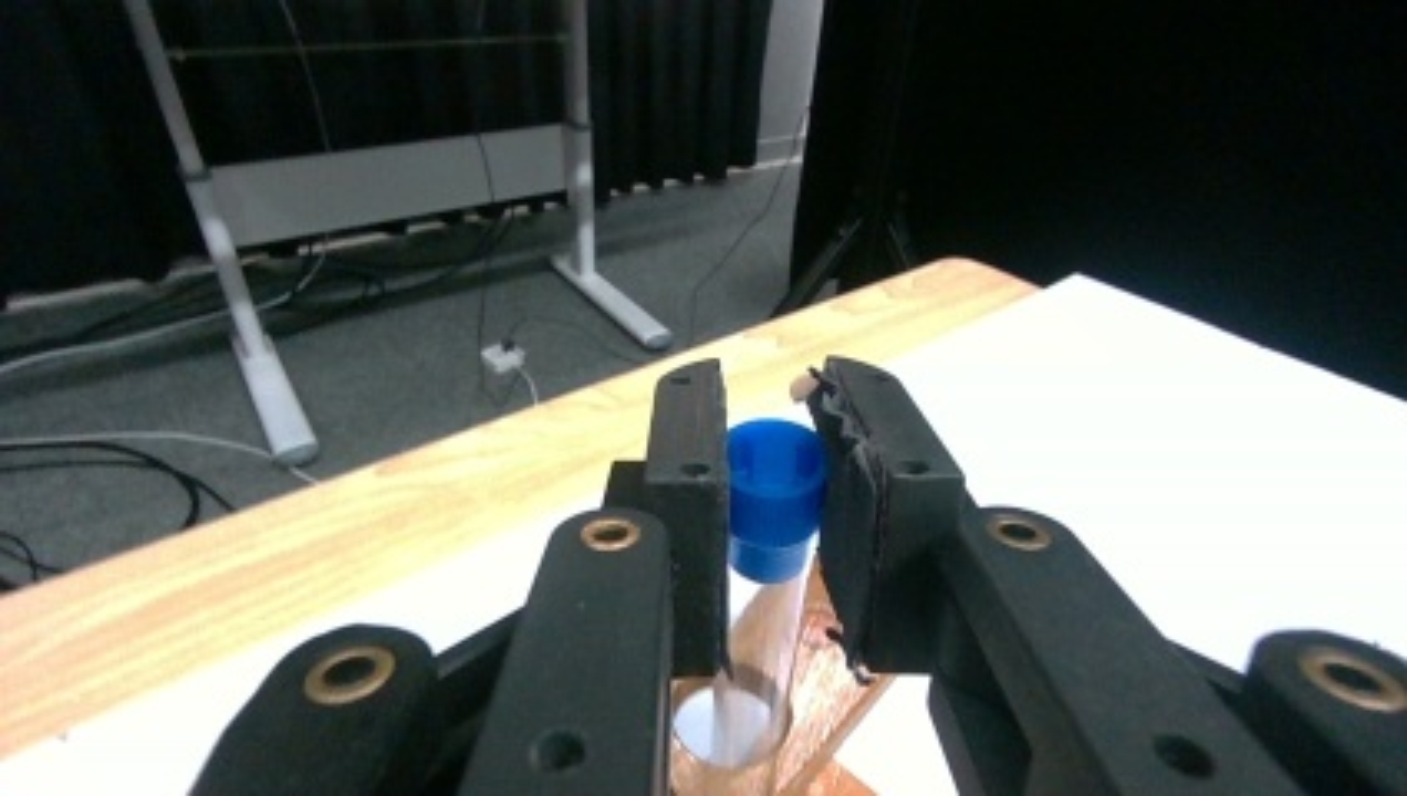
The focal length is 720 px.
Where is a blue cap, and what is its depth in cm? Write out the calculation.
Pixel: (774, 446)
Opposite edges: (776, 422), (776, 582)
Size in the image = 582 - 422 = 160 px
True size ≈ 2.0 cm
Depth = focal length × true size / size in the image = 720 × 2.0 / 160 = 9.0 cm
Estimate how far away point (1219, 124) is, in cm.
85.0
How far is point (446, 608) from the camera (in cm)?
25.7
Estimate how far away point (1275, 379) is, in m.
0.423
